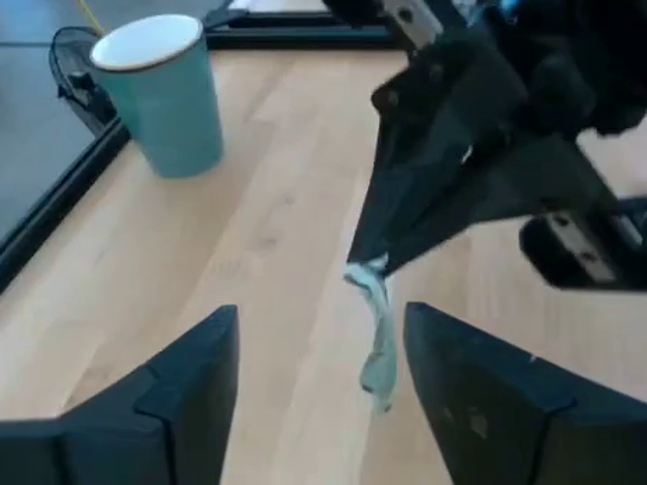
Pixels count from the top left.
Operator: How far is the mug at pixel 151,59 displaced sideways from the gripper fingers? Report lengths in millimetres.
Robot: 104 mm left or so.
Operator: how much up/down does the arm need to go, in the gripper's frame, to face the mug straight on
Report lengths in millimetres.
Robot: 67 mm up relative to the gripper axis.
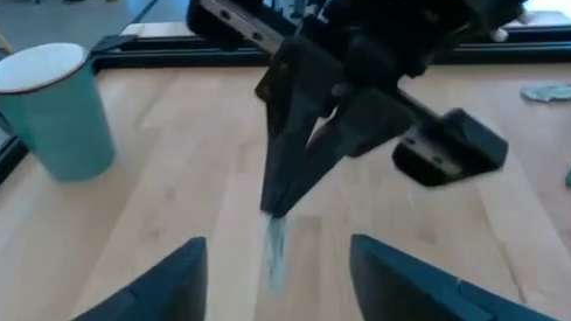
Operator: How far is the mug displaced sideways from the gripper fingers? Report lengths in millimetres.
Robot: 180 mm left or so.
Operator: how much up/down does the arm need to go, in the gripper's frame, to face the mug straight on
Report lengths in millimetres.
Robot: 25 mm up relative to the gripper axis.
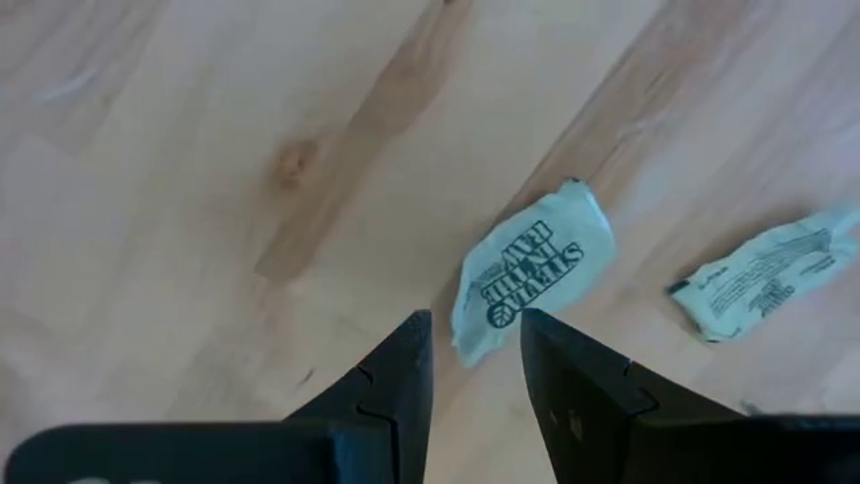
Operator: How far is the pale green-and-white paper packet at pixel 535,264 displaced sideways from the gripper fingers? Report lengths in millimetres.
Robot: 18 mm right or so.
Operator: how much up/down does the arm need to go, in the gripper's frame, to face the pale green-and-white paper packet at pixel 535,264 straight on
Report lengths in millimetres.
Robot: 10 mm up relative to the gripper axis.
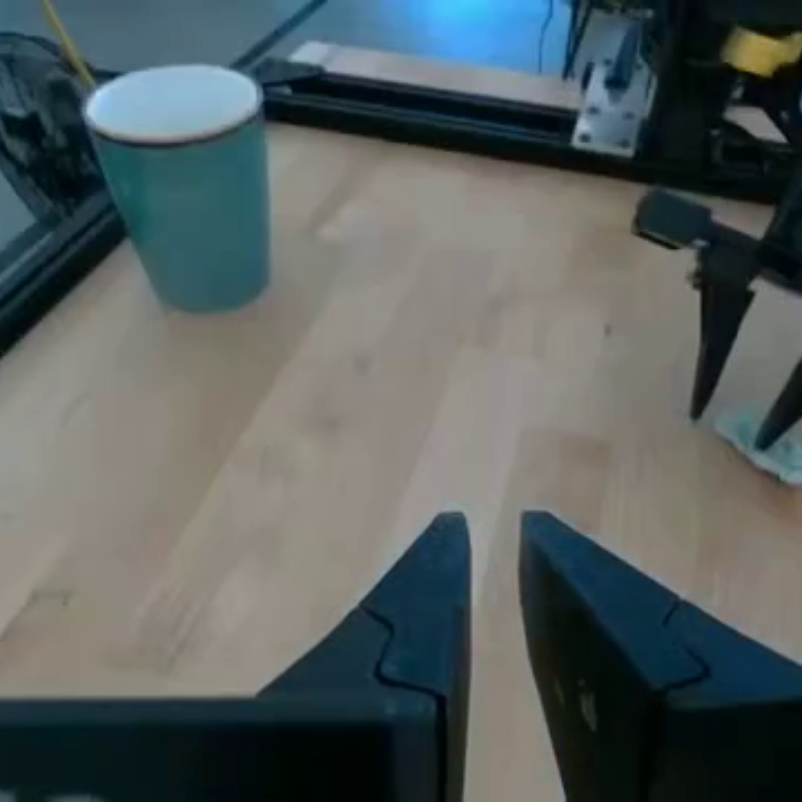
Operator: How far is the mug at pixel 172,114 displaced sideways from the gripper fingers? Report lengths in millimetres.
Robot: 140 mm left or so.
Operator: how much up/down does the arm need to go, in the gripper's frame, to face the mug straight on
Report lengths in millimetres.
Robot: 71 mm up relative to the gripper axis.
